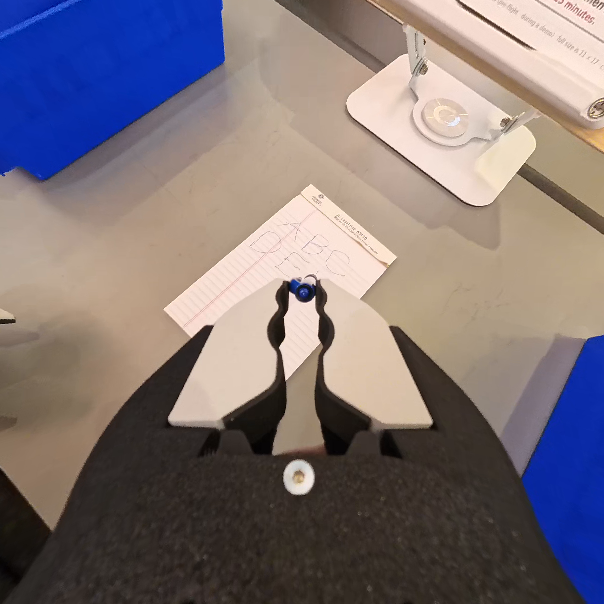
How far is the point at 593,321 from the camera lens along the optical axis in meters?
0.276

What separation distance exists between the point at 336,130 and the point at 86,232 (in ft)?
1.000

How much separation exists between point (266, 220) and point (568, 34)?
0.260 meters

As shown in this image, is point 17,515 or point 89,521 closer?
point 89,521

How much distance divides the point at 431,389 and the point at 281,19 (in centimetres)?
52.8

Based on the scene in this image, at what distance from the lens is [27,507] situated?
0.267 meters

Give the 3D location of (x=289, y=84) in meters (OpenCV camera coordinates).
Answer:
(-0.017, -0.286, 0.333)

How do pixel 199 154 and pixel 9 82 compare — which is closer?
pixel 9 82

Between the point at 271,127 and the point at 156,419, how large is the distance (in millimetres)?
346

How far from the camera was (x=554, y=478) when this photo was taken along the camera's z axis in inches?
7.93

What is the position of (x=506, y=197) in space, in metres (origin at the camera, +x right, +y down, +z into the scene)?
(0.253, -0.129, 0.314)

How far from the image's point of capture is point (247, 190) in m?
0.283

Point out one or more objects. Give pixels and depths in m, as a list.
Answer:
- notepad (245, 277): 0.253 m
- pen (302, 292): 0.135 m

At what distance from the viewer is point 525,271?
0.287 meters

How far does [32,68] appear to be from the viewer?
200 mm

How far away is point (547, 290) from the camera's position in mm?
282

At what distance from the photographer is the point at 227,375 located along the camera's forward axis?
75mm
